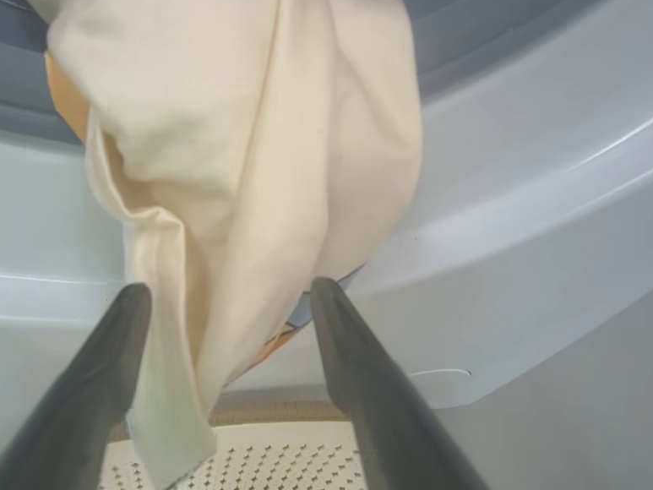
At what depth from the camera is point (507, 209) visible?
204 millimetres

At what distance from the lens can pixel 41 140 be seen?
13.3 cm

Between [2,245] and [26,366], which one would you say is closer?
[2,245]

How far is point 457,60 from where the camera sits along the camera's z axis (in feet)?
0.51

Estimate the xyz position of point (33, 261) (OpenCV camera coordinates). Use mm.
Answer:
(-134, 8, 169)

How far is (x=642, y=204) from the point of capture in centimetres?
22.5

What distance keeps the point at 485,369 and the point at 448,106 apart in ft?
0.89

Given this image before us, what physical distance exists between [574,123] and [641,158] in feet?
0.11

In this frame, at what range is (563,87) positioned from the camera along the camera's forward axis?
0.17 metres

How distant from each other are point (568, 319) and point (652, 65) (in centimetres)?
19.4

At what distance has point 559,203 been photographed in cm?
20.4

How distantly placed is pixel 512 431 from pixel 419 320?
27.7 centimetres

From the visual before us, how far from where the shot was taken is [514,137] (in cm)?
18.5

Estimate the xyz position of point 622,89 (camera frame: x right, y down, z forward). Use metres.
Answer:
(0.110, -0.059, 0.178)

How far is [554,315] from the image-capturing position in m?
0.31

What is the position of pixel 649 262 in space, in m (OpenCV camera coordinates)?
(0.184, 0.010, 0.277)

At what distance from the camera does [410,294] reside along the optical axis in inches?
9.16

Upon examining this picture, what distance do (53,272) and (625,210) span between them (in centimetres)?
27.3

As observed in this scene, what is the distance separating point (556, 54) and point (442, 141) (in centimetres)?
4.6

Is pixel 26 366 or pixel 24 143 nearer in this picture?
pixel 24 143
